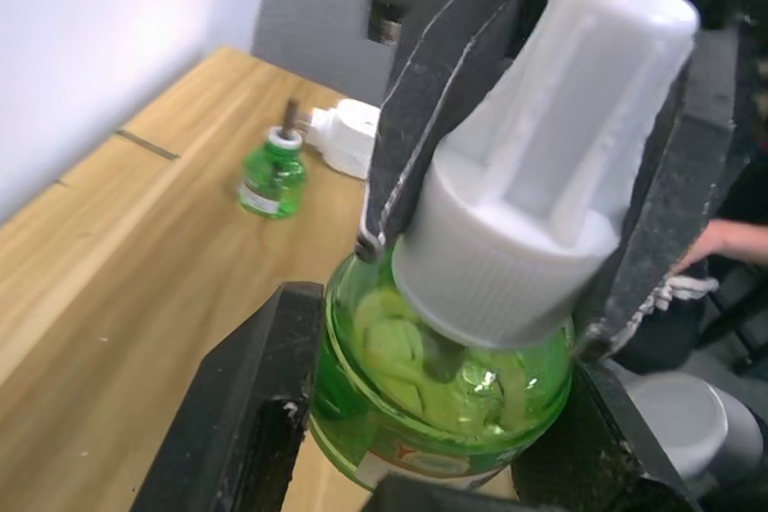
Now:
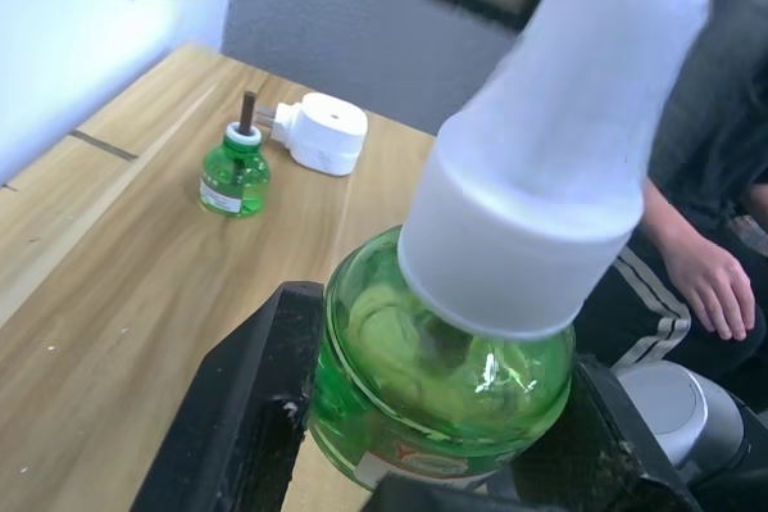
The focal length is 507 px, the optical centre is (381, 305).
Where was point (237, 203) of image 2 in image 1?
[275, 205]
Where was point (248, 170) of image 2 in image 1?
[286, 173]
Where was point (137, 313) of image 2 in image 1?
[182, 309]
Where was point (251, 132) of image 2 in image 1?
[292, 137]
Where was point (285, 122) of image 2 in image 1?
[320, 127]
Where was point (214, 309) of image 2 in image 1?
[254, 307]
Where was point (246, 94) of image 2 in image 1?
[289, 100]
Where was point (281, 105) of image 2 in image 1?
[316, 110]
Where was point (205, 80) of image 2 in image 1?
[241, 83]
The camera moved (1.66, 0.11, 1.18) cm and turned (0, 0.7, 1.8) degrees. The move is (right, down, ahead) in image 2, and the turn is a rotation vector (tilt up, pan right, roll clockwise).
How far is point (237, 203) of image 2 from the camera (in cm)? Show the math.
Match in image 1: (275, 205)
Lens distortion: small
Without the rotation = (275, 205) rotated by (0, -0.7, -1.8) degrees = (265, 208)
Shift in x = 265 - 237 = 28 px
Pixels from centre = 265 - 381 = -116 px
Depth = (focal length * move right - pixels from centre * move ahead) / shift = (507 * 1.66 - (-116) * 1.18) / 28 = (841.62 - (-136.88)) / 28 = 978.5 / 28 = 34.9 cm
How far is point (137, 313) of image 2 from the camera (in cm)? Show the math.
Match in image 1: (182, 309)
Lens distortion: small
Without the rotation = (182, 309) rotated by (0, -0.7, -1.8) degrees = (175, 315)
Shift in x = 175 - 137 = 38 px
Pixels from centre = 175 - 381 = -206 px
Depth = (focal length * move right - pixels from centre * move ahead) / shift = (507 * 1.66 - (-206) * 1.18) / 38 = (841.62 - (-243.08)) / 38 = 1084.7 / 38 = 28.5 cm
